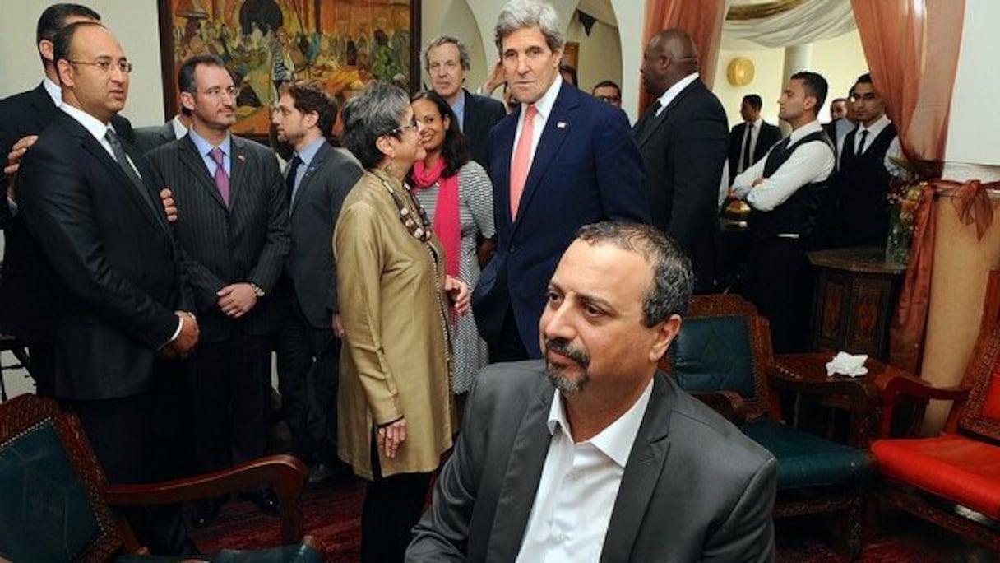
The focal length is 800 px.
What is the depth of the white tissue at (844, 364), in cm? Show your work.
Endpoints: (825, 366), (867, 369)
Physical size ~ 17.0 cm
Size in pixels = sqrt((867 - 825)**2 + (369 - 366)**2) = 42 px
Distance from the camera = focal length * physical size / size in pixels = 800 * 17.0 / 42 = 323.8 cm
